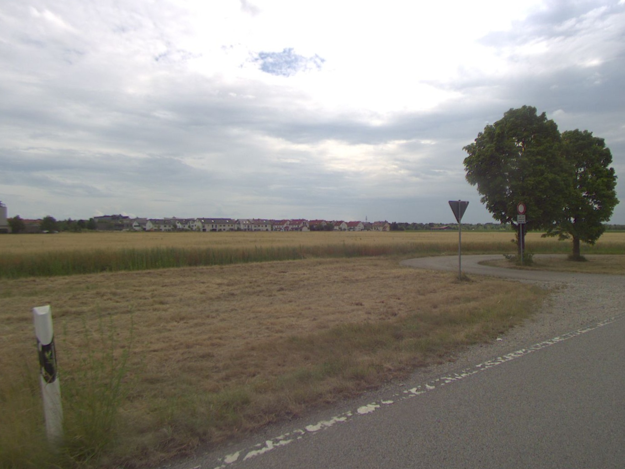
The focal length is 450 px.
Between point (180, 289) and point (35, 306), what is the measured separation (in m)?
3.54

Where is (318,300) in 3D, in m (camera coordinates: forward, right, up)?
(10.73, 0.16, -1.50)

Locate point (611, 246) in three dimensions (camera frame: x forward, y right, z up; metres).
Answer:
(35.71, 24.37, -0.93)

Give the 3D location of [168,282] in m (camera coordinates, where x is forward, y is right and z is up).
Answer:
(13.81, -4.28, -1.39)

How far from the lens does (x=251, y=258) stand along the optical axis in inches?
937

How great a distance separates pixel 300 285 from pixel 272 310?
4.28m

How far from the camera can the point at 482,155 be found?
23433 mm

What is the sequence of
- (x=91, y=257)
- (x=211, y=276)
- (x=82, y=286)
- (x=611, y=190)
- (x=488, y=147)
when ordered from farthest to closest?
(x=611, y=190) → (x=488, y=147) → (x=91, y=257) → (x=211, y=276) → (x=82, y=286)

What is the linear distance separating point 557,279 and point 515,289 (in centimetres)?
433

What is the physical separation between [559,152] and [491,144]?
15.8 ft

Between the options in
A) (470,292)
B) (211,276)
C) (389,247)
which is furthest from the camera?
(389,247)

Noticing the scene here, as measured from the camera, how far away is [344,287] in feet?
42.6

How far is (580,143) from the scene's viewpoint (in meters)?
27.5

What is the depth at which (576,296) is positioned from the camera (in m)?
11.2

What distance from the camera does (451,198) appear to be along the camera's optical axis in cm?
1500

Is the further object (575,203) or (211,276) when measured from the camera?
(575,203)

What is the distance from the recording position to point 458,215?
50.2ft

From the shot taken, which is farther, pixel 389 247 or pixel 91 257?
pixel 389 247

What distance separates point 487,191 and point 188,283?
16.9 m

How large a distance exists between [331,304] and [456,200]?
7179 mm

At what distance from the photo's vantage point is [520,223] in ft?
82.4

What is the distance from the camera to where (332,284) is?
13908 millimetres

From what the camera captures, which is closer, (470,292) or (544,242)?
(470,292)
